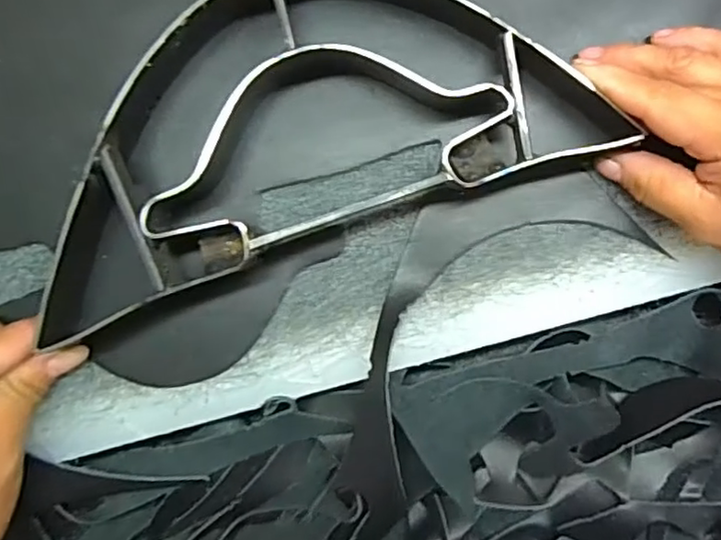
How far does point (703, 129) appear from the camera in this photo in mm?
241

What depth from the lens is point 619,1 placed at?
292 millimetres

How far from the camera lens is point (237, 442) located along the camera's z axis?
0.326 m

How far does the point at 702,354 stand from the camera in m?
0.306

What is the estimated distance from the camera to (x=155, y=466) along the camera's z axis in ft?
1.096

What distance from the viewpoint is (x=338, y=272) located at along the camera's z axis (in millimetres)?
309

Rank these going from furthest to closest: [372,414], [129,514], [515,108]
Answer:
[129,514] → [372,414] → [515,108]

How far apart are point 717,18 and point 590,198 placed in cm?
11.4

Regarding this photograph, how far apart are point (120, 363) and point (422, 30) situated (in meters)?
0.208

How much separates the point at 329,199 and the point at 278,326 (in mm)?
63

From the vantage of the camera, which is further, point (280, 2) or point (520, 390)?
point (520, 390)

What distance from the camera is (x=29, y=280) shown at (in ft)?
1.043

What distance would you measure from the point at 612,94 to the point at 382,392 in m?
0.168

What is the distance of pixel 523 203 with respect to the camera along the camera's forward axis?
0.301 meters

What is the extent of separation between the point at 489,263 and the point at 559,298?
0.126 ft

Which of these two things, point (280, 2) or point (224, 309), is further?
point (224, 309)

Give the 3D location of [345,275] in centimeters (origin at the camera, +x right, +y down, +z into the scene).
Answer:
(-0.5, 0.2, 30.9)

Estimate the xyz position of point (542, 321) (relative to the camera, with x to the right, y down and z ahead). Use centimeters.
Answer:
(8.9, 2.5, 30.3)

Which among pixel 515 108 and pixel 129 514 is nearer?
pixel 515 108

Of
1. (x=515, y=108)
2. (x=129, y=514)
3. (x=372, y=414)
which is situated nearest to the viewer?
(x=515, y=108)

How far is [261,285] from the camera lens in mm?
310

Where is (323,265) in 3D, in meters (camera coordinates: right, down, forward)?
(-0.015, -0.003, 0.310)

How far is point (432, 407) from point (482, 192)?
106mm
